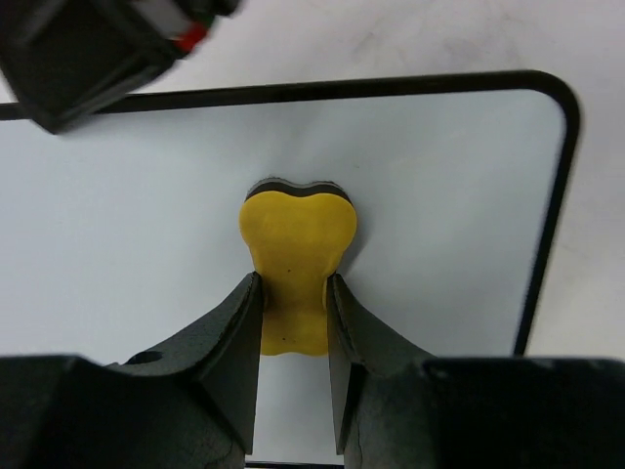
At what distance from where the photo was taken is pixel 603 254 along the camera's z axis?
25.4 cm

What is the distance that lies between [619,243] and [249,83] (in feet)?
0.964

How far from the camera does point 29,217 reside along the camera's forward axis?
0.175 meters

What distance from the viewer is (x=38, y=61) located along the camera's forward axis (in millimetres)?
113

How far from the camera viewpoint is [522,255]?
172 mm

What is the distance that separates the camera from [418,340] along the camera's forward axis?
0.193 m

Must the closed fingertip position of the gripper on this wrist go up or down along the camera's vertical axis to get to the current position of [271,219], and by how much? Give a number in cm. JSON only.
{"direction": "up", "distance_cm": 2.4}

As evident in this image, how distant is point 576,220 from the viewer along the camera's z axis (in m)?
0.261

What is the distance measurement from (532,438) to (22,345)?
0.250m

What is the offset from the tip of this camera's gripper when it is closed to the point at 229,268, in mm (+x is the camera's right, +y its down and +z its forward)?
(-33, -3, 32)

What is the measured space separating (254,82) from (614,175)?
27.5 centimetres

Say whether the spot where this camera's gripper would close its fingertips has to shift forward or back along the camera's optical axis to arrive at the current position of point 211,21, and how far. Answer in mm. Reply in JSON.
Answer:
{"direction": "back", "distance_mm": 69}

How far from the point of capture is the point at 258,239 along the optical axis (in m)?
0.137

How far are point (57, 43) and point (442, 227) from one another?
0.500ft

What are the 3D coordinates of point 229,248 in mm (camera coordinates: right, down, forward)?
(-38, 4, 177)

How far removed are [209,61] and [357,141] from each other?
0.226 metres

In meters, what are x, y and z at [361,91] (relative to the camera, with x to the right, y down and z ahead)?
(0.020, -0.057, 0.149)

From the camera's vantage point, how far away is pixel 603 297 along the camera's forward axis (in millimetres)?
248

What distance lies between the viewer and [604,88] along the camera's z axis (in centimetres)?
28.0

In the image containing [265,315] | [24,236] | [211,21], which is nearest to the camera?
[211,21]

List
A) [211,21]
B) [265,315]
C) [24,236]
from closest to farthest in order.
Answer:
[211,21]
[265,315]
[24,236]

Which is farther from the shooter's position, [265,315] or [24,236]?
[24,236]

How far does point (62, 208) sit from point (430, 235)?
16.7cm

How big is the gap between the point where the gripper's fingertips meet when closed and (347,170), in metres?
0.051

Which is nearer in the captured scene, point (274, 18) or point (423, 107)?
point (423, 107)

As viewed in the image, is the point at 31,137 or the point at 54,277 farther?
the point at 54,277

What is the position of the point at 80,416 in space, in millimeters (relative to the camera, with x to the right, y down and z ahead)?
(-22, 17, 36)
